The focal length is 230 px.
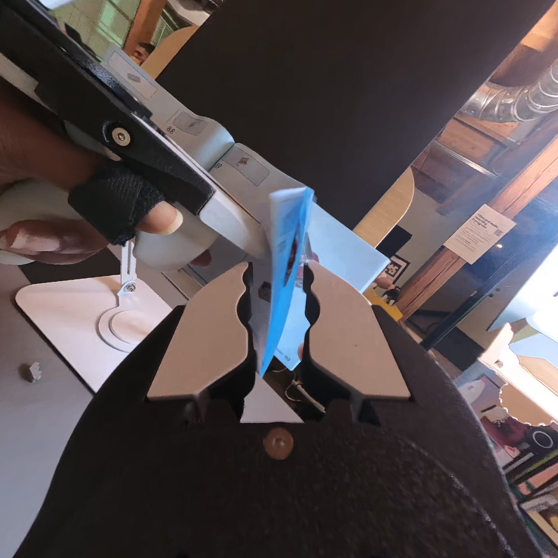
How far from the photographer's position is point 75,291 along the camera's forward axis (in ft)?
1.055

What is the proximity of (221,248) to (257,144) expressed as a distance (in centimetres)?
11.5

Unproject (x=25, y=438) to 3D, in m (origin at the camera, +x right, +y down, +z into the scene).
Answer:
(-0.206, 0.130, 0.190)

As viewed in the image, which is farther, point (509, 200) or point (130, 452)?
point (509, 200)

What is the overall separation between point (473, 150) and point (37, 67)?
4.950 metres

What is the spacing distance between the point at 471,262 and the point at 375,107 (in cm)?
237.1

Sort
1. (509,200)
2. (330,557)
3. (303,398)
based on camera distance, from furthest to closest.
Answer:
(509,200)
(303,398)
(330,557)

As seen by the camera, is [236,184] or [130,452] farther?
[236,184]

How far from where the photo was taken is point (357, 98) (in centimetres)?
22.9

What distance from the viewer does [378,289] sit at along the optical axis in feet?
7.675

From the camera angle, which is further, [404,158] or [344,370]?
[404,158]

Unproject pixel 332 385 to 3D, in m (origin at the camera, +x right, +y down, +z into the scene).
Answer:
(0.015, 0.031, 0.067)

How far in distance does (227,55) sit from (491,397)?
438 millimetres

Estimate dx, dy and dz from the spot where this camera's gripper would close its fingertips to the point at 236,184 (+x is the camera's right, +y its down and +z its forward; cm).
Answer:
(-4.0, -8.1, 7.6)

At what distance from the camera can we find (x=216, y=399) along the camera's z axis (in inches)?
2.57

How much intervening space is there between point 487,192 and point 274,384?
431.8 centimetres

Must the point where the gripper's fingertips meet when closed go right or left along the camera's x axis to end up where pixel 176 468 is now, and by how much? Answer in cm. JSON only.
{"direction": "left", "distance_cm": 2.0}

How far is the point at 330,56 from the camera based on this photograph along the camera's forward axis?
0.782 feet

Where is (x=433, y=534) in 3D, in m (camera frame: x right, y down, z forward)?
(0.025, 0.042, 0.038)

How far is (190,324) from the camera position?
8.5 cm

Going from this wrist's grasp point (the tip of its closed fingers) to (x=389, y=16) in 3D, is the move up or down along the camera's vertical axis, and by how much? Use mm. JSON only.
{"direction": "up", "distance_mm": 258}

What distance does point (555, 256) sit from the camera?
24.4 centimetres

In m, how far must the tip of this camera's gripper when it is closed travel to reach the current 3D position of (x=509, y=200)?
2.642

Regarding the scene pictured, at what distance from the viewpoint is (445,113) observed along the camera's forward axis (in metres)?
0.217

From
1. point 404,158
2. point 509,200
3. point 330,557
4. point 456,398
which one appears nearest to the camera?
point 330,557

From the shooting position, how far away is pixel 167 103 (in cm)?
25.0

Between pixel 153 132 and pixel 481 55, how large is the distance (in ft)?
1.033
